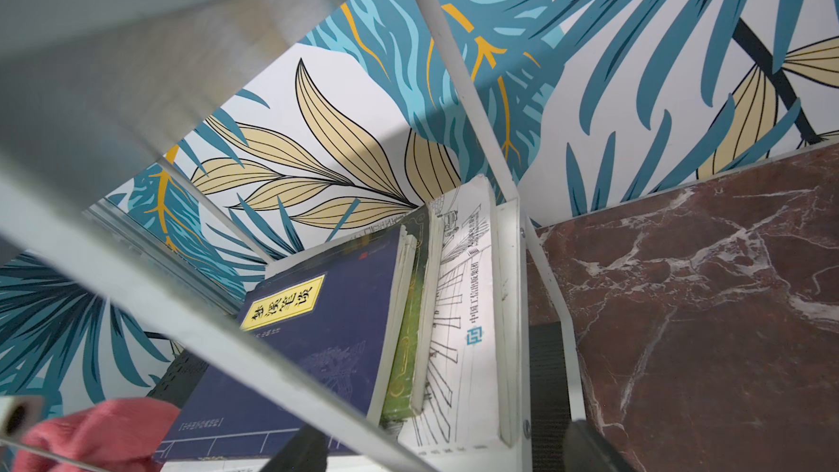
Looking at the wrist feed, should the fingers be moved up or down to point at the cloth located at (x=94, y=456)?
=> Down, in its own frame.
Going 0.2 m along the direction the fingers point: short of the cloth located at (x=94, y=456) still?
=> No
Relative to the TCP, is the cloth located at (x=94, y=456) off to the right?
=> No
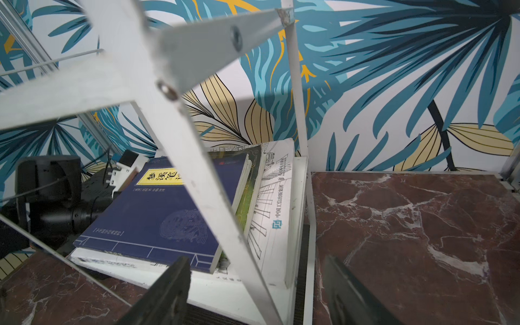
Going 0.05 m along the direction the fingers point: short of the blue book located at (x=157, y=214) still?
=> Yes
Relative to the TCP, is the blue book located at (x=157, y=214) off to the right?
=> No
